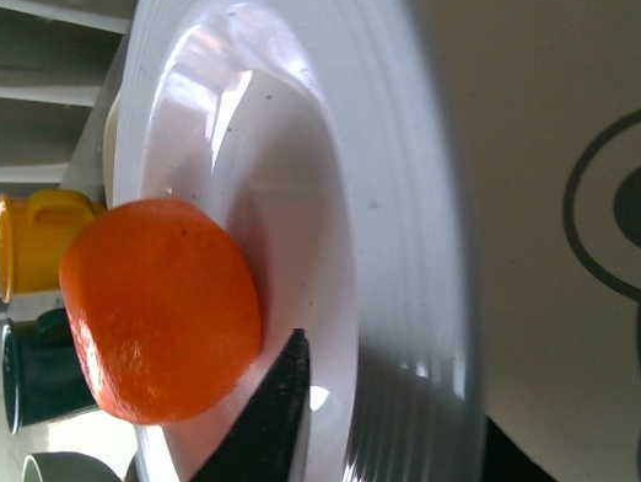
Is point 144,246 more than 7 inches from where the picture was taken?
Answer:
No.
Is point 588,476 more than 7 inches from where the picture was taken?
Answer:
No.
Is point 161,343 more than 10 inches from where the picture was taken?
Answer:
No.
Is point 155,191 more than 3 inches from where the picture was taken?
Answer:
Yes.
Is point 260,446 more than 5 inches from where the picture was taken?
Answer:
No.
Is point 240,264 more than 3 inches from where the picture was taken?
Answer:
Yes.
